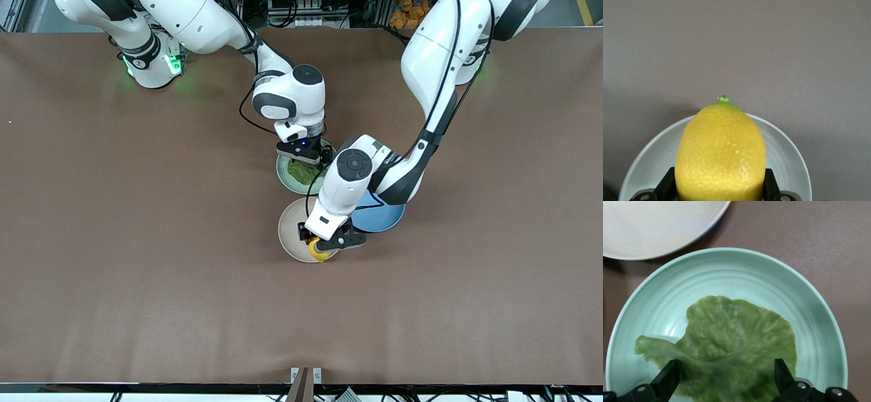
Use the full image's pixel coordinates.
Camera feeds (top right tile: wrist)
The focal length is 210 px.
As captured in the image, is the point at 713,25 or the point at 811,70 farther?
the point at 811,70

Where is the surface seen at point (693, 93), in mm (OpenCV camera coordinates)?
(-47, -8, 226)

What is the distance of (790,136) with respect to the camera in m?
0.25

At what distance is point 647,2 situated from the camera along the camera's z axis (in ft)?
0.71

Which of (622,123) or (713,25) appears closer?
(622,123)

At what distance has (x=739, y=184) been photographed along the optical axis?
0.362ft

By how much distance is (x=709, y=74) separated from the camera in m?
0.23

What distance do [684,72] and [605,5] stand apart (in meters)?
0.10

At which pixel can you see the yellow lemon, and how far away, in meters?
[721, 164], 0.110 meters

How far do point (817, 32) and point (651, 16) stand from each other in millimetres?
191

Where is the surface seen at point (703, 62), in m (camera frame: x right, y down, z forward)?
(-0.036, -0.041, 0.229)

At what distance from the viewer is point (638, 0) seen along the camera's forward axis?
0.22 meters

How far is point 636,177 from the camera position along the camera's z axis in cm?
19.4

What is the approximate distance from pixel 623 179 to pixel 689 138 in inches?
5.41

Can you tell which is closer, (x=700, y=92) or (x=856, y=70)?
(x=700, y=92)

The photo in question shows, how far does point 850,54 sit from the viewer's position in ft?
0.88

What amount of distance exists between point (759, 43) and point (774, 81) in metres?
0.05

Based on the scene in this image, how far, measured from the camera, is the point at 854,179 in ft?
0.87

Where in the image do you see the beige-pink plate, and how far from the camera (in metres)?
[786,162], 0.226 metres
